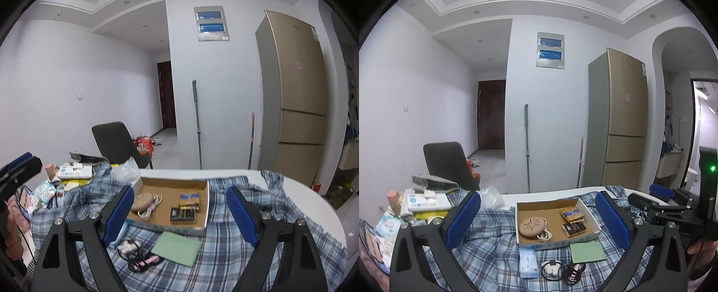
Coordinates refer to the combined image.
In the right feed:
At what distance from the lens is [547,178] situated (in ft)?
5.369

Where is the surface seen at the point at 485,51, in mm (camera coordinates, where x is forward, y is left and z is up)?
(2156, 1092, 2064)

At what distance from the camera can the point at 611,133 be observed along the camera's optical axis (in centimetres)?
107.2

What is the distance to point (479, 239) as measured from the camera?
0.993ft

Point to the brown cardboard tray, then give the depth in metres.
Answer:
(592, 225), 0.375 metres

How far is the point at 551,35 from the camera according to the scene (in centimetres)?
122.0

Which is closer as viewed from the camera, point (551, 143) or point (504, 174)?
point (551, 143)

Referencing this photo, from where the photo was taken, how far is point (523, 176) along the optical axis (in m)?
1.607

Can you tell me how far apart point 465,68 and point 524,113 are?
8.377 feet

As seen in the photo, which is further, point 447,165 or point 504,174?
point 504,174

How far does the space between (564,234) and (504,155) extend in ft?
11.329

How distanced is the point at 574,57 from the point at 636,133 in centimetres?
109.6

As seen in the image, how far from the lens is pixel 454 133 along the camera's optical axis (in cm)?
248.8

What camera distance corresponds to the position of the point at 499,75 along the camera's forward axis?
11.736 ft

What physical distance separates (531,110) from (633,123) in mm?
1051

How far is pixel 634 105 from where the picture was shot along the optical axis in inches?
40.06

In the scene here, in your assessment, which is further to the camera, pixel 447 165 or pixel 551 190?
pixel 551 190

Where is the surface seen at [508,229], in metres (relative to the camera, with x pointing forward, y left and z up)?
(0.358, 0.089, -0.233)
